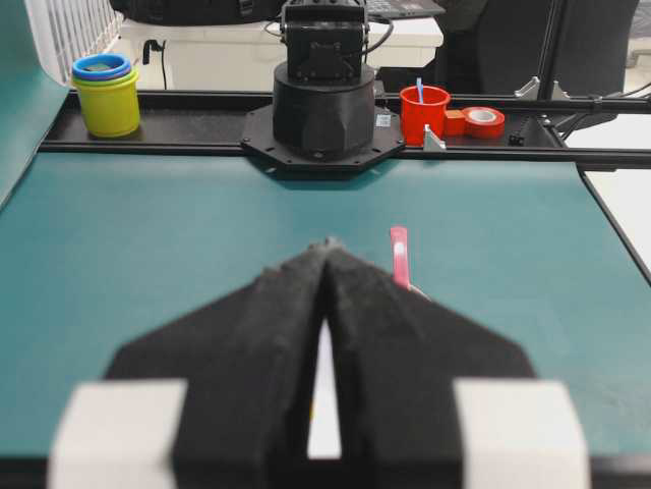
Can I get the width of the tape roll? Answer in cm. -> Around 4.9 centimetres.
What's the distance from my viewpoint to the tape roll? Answer in cm. -> Around 84.7 centimetres.
